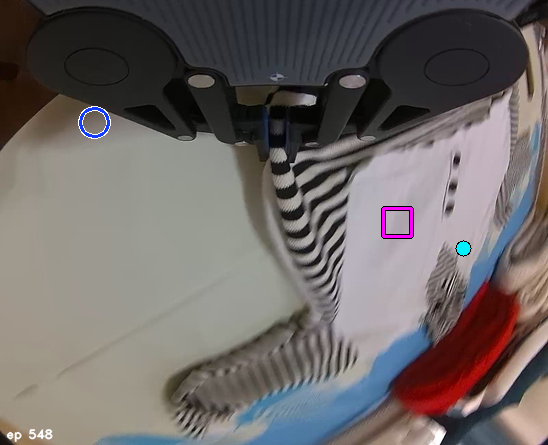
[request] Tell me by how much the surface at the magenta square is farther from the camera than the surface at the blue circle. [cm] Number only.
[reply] 15.7
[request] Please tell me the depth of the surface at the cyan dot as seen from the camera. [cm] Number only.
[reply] 43.1
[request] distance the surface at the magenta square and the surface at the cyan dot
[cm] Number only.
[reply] 29.4
